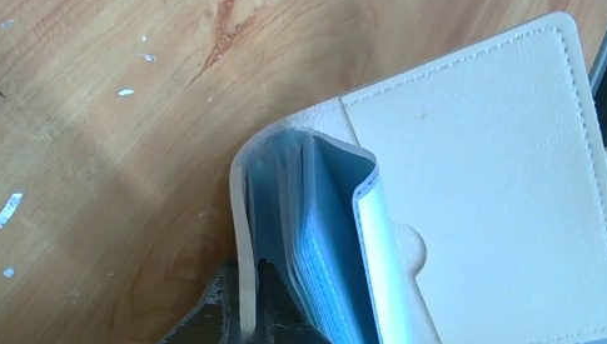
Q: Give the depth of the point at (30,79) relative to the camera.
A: approx. 110 millimeters
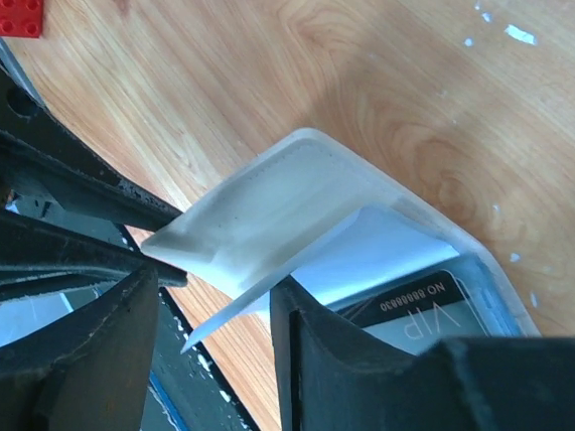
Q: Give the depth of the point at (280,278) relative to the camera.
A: approx. 129 millimeters
